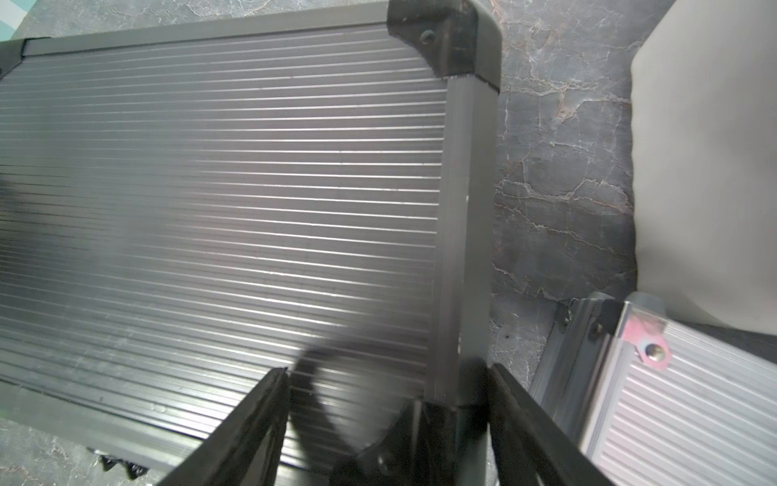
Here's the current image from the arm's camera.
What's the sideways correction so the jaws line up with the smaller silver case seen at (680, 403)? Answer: 10.9 cm to the right.
